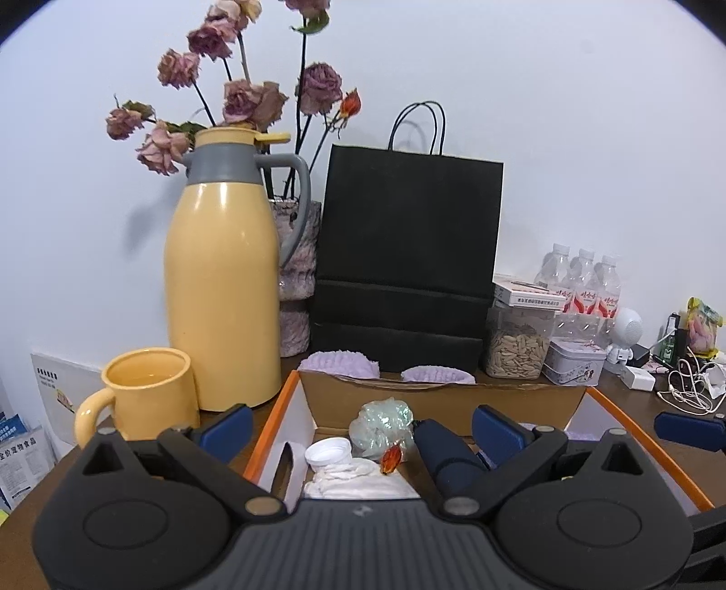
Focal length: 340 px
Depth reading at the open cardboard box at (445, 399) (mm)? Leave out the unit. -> 324
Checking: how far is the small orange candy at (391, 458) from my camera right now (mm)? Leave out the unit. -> 264
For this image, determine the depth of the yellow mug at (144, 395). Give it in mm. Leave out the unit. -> 243
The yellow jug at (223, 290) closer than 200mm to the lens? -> No.
